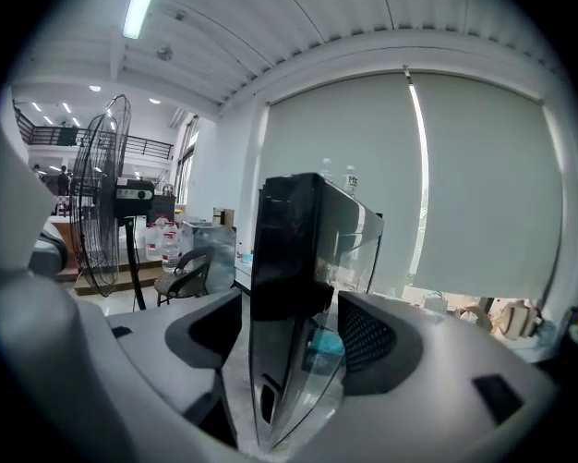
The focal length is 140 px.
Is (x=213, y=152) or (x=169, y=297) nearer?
(x=169, y=297)

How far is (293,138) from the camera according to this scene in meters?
1.408

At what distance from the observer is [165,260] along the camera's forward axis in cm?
150.7

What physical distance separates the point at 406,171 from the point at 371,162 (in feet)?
0.950

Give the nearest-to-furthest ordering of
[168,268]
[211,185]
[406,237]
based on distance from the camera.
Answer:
[406,237] < [168,268] < [211,185]

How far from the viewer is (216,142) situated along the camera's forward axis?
2.075 meters

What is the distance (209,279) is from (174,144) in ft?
22.041

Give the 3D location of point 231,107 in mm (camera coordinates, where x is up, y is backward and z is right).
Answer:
(2108, -1796, -995)

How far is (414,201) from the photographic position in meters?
0.814

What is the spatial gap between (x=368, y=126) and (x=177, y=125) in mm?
7643

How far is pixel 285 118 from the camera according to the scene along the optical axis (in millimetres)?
1455

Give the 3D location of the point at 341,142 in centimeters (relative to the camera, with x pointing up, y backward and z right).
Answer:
(81.3, -110.5, 48.1)

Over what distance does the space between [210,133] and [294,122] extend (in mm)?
2078

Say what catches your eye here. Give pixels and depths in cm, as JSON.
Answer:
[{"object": "dark door", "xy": [288, 299], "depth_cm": 7.3}]

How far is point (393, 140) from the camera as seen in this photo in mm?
843

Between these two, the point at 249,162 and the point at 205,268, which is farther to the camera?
the point at 249,162

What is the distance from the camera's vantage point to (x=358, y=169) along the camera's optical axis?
1.044 m

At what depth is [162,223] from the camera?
1.777 m
